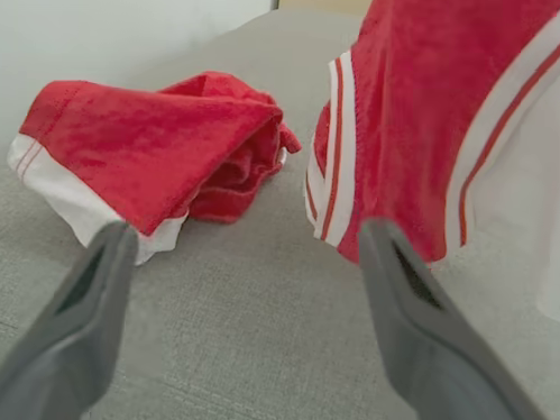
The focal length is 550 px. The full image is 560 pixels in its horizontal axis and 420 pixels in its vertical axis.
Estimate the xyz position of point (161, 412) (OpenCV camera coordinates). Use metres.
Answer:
(-0.068, 0.116, 0.310)

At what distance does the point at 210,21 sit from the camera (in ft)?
3.764

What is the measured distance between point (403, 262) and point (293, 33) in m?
0.890

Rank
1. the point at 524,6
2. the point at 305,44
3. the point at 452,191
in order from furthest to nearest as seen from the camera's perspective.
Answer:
the point at 305,44
the point at 452,191
the point at 524,6

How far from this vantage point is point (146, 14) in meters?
0.892

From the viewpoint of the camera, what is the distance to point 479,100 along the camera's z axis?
235mm

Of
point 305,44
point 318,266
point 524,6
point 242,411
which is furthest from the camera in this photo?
point 305,44

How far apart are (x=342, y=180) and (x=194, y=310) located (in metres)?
0.128

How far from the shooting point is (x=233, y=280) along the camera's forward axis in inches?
14.08

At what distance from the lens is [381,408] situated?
307 millimetres

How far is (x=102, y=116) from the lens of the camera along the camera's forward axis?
330 mm

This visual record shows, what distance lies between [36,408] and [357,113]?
0.228 meters

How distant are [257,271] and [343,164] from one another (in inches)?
4.57

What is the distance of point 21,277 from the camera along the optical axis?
349 mm

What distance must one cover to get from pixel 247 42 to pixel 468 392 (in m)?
0.852

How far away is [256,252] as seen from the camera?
1.244 ft

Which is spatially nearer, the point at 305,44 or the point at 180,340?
the point at 180,340

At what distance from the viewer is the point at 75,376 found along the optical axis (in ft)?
0.265

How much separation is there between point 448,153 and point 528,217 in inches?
2.10

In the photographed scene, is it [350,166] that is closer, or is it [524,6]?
[524,6]

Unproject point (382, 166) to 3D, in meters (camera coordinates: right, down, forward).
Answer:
(0.047, -0.020, 0.255)

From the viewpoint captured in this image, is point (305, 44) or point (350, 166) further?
point (305, 44)

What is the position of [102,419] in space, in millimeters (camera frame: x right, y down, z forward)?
(-104, 123, 316)
